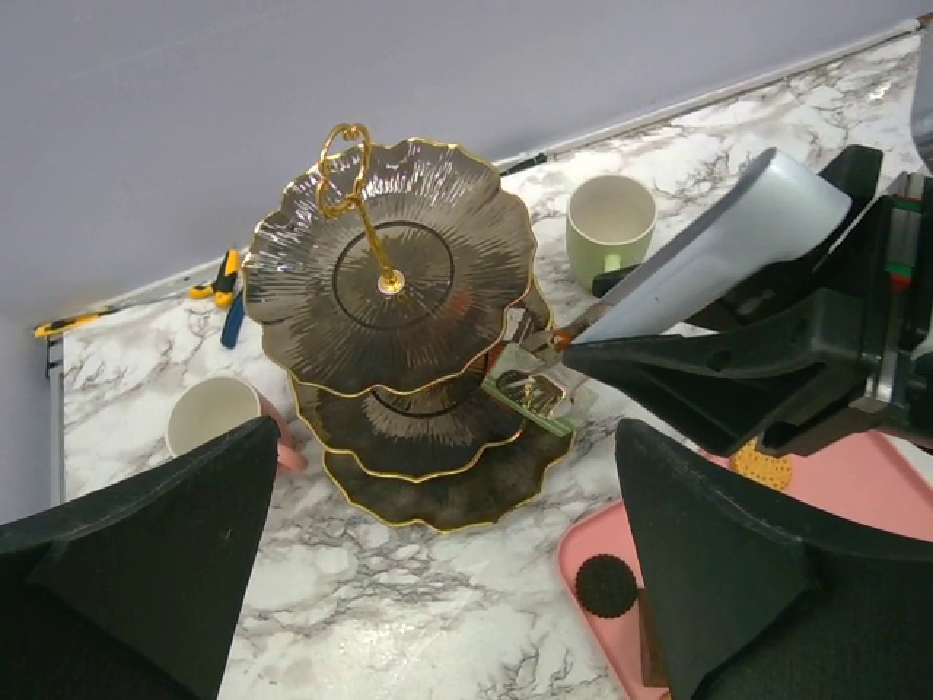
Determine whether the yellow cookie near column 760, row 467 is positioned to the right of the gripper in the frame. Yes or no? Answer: Yes.
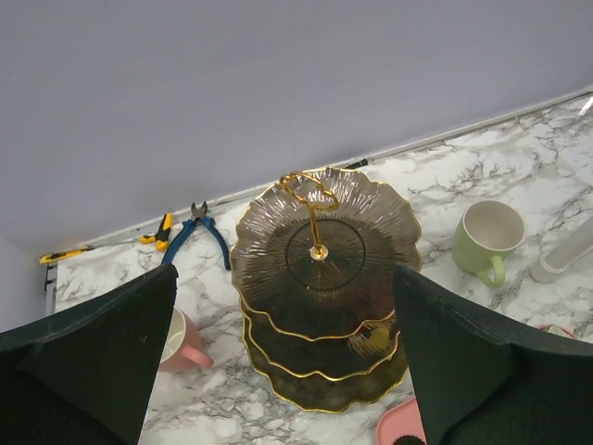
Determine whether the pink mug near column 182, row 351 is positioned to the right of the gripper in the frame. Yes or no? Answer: No.
